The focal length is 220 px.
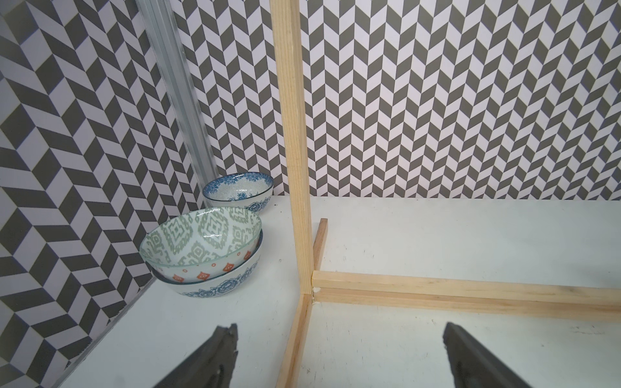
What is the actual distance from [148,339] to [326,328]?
7.54 inches

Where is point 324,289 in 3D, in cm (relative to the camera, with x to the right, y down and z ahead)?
(-0.4, 8.8, 24.9)

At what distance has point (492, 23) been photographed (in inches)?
13.70

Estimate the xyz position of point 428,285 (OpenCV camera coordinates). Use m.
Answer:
(0.105, 0.076, 0.230)

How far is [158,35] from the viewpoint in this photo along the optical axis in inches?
13.59

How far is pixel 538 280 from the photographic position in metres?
0.28

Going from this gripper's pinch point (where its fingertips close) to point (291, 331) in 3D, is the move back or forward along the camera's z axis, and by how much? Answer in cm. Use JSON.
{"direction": "forward", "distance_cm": 12.2}

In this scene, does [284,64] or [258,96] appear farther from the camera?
[258,96]

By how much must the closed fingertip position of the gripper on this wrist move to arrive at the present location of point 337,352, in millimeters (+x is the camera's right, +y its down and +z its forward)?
(8, 82, 117)

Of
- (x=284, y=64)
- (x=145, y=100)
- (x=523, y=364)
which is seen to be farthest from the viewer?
(x=145, y=100)

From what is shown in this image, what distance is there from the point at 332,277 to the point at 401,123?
1.049ft

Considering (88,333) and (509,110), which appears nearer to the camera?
(88,333)

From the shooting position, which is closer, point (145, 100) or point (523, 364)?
point (523, 364)

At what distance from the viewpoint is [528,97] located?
0.39 m

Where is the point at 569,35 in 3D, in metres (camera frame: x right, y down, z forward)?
(0.385, -0.263, 0.349)

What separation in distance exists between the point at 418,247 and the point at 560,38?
1.300 feet

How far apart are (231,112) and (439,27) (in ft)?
1.27

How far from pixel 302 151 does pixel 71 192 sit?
301 millimetres

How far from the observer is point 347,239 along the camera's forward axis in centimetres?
35.7

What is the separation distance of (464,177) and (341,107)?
0.29 m

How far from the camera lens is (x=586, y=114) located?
1.310 ft

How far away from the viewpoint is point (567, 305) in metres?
0.22

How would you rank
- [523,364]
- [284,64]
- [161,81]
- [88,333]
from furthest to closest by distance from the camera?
[161,81] → [88,333] → [523,364] → [284,64]

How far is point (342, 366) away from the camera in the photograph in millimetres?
203

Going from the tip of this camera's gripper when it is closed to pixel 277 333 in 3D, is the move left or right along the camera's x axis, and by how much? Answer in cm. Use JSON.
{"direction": "left", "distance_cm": 5.4}

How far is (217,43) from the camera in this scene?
372 millimetres

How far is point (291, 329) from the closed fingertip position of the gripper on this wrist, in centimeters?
14.4
